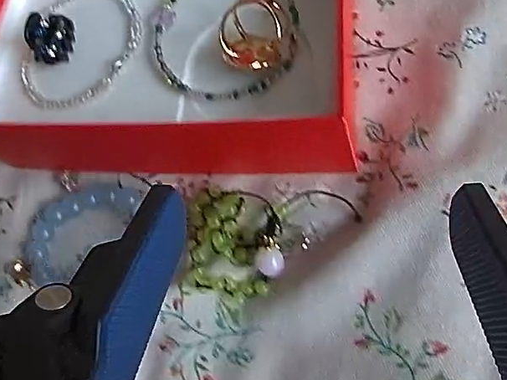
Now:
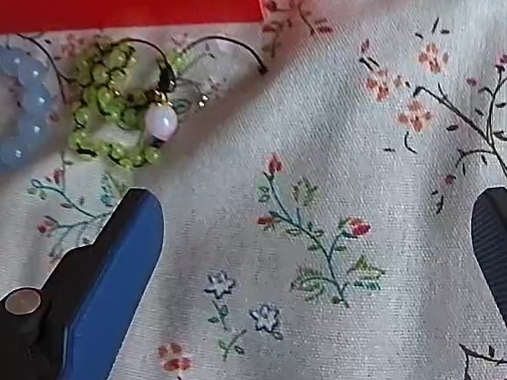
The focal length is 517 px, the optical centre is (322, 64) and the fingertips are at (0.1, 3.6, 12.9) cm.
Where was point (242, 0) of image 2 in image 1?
[338, 158]
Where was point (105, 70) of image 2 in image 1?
[218, 217]
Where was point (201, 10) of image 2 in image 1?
[302, 166]
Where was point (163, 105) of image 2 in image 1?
[271, 248]
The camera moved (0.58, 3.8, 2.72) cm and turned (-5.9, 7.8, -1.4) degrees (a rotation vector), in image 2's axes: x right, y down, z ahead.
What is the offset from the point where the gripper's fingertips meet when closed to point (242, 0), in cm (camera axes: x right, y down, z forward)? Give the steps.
Match in image 1: (338, 158)
Lens distortion: small
Without the rotation = (338, 158) rotated by (5.9, -7.8, 1.4) degrees = (266, 104)
Shift in y = 104 - 0 = 104 px
Pixels from centre = 104 - 64 = 40 px
Depth = (focal length * move down - pixels from centre * move ahead) / shift = (517 * 3.8 - 40 * 2.72) / 104 = (1964.6 - 108.8) / 104 = 1855.8 / 104 = 17.8 cm
Right of the camera = (x - centre x) * depth / focal length = (242 - 322) * 17.8 / 517 = -2.8 cm
Down from the camera = (y - centre y) * depth / focal length = (0 - 64) * 17.8 / 517 = -2.2 cm
From the fingertips = (right, down, depth) - fingertips = (-2.8, -2.2, 17.8) - (0.1, 3.6, 12.9) = (-2.9, -5.8, 4.9) cm
Between the fingers? no
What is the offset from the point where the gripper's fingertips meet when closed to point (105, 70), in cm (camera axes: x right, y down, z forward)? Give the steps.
Match in image 1: (218, 217)
Lens distortion: too large to triangulate
Depth ≈ 17.2 cm
Right of the camera ≈ -7.7 cm
Down from the camera ≈ 0.2 cm
From the fingertips = (right, down, depth) - fingertips = (-7.7, 0.2, 17.2) - (0.1, 3.6, 12.9) = (-7.8, -3.4, 4.3) cm
Between the fingers? no
